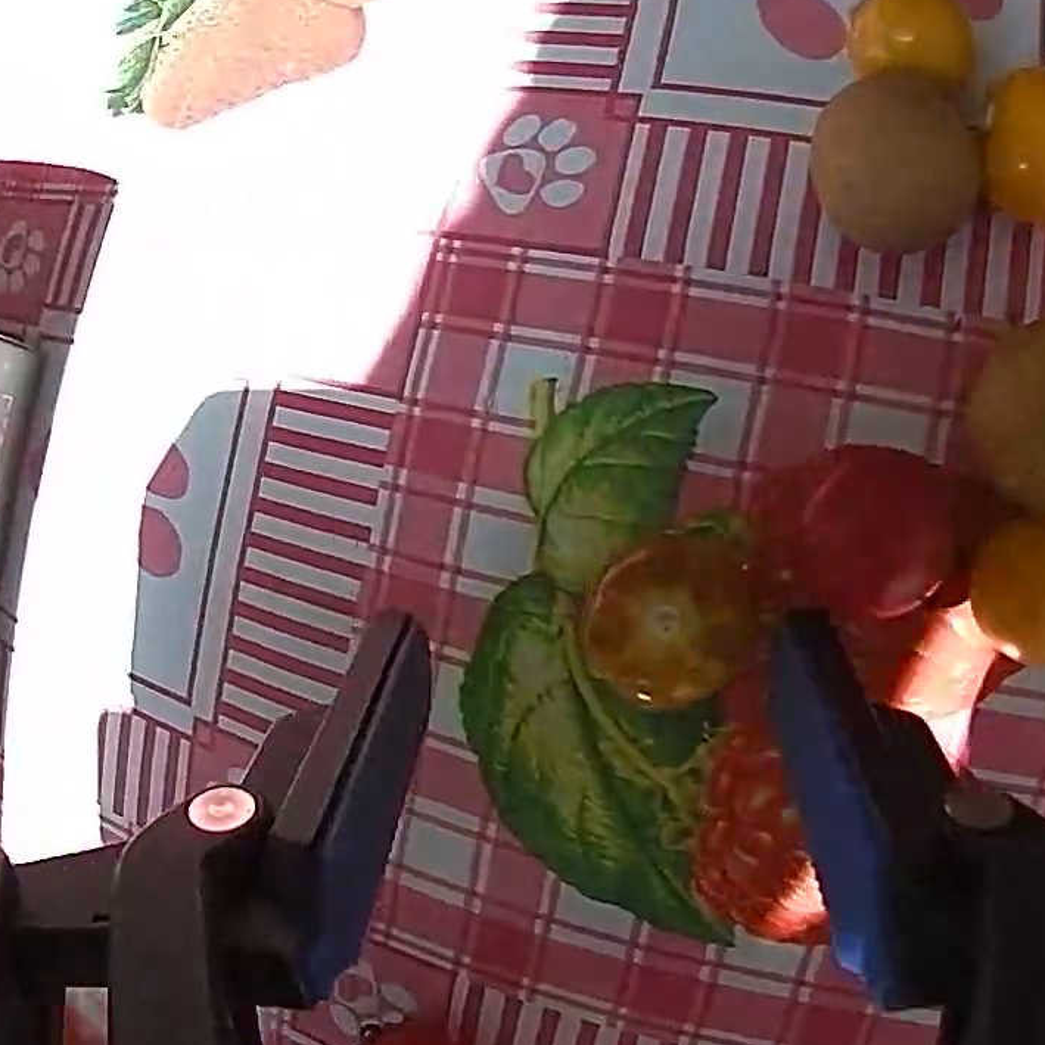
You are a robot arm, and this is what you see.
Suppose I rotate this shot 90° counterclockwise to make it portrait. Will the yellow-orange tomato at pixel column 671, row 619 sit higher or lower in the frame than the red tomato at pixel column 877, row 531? lower
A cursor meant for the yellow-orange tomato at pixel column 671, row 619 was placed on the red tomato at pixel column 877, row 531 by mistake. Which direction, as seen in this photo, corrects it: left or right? left
